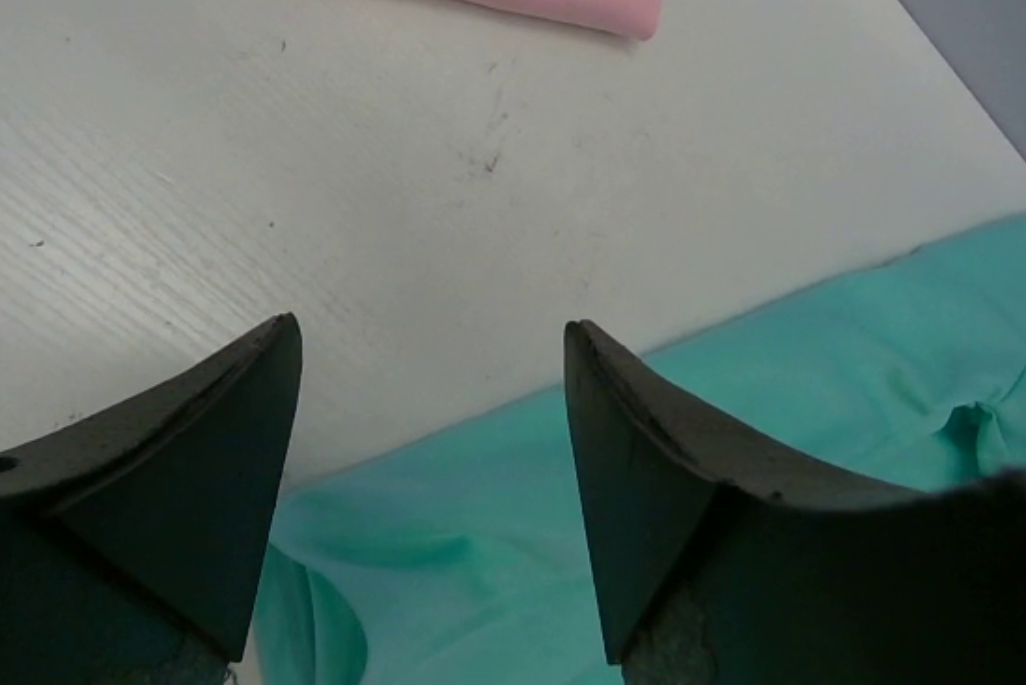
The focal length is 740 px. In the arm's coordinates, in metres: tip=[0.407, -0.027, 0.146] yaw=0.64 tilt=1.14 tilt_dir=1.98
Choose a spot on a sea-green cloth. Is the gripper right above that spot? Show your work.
Sea-green cloth: pixel (428, 566)
Spot straight below the gripper: (286, 358)
Offset right in the image ≈ 0.047 m
Offset up in the image ≈ -0.070 m
Image right, in the arm's axes = (cos(yaw), sin(yaw)) = (cos(0.64), sin(0.64)) = (0.802, 0.597)
Image up, in the arm's axes = (-sin(yaw), cos(yaw)) = (-0.597, 0.802)
Move = offset right × image right + offset up × image up = 0.047 × (0.802, 0.597) + (-0.070) × (-0.597, 0.802) = (0.079, -0.028) m
Goal = tip + move = (0.407, -0.027) + (0.079, -0.028) = (0.486, -0.055) m
Length of the move = √(0.079² + (-0.028)²) = 0.084 m
Lined up (within 0.02 m)? 0.084 ≥ 0.02, so no
